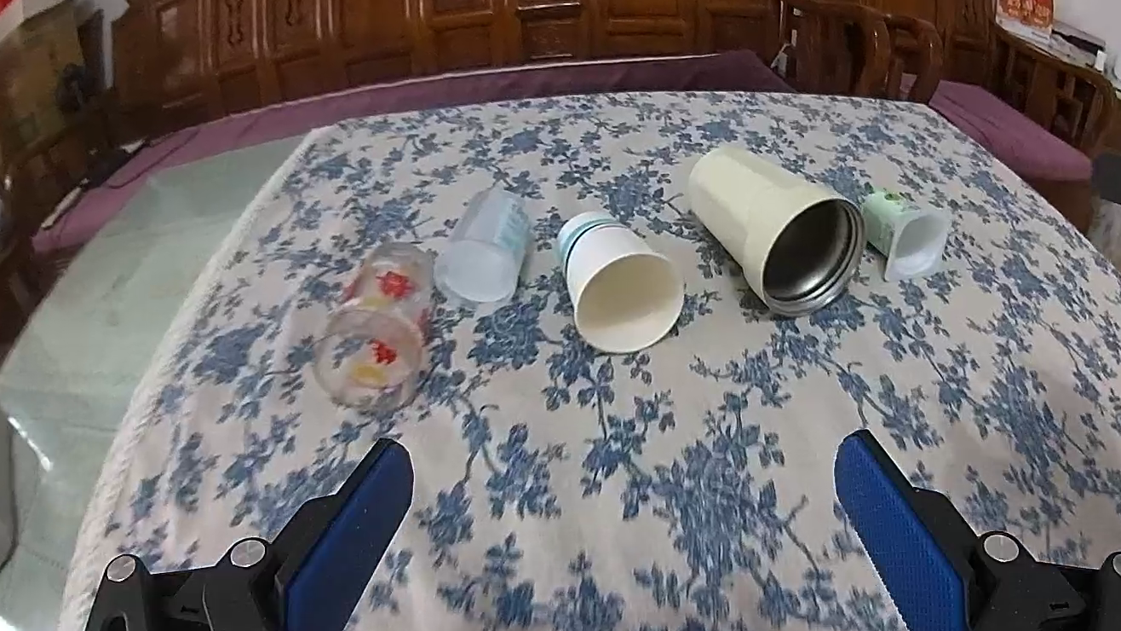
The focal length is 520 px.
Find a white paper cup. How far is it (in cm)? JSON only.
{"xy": [620, 285], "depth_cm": 31.2}
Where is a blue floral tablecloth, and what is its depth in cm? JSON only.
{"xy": [711, 523], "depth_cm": 24.3}
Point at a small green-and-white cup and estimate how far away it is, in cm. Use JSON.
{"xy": [909, 234], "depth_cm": 39.3}
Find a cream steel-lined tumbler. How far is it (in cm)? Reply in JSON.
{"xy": [776, 227], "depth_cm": 31.1}
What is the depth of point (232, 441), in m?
0.26
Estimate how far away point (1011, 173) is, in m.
0.58
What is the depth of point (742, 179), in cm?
36.3
